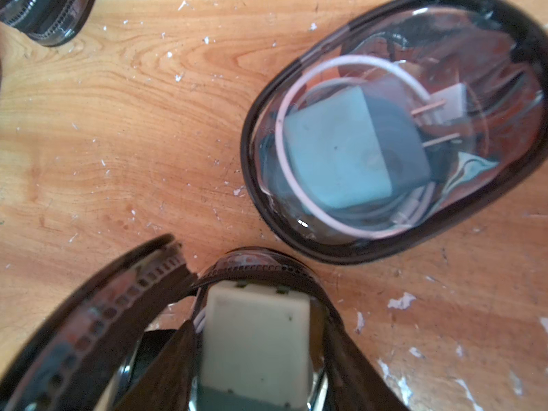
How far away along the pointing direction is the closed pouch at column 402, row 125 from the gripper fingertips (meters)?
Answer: 0.020 meters
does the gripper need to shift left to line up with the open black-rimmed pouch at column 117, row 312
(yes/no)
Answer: Yes
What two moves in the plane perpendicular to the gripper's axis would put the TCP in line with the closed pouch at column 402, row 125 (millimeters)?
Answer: 48 millimeters to the right, 74 millimeters up
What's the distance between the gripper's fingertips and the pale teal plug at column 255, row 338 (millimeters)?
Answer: 16 millimeters
